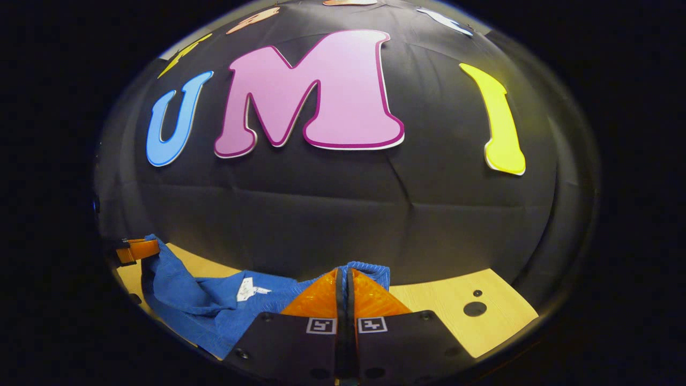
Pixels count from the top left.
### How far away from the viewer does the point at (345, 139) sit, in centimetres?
24.0 cm

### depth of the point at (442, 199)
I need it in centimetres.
25.7 cm

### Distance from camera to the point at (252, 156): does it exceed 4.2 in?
Yes

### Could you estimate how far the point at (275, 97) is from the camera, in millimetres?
227 mm

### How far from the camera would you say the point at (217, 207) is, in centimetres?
30.2 cm

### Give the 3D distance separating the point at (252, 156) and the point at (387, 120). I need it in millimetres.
233 mm

